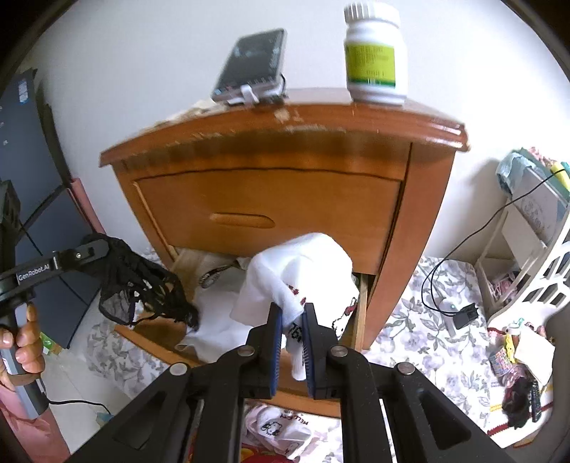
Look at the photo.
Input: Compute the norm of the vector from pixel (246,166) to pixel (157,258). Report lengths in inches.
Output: 26.5 in.
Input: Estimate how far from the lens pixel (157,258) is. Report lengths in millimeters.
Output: 723 mm.
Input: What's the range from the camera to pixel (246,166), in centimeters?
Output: 22.8 cm.
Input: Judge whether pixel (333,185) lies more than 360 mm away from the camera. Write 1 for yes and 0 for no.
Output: 0
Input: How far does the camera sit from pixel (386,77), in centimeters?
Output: 12.8 cm.
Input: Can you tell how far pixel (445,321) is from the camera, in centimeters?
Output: 47.3 cm.
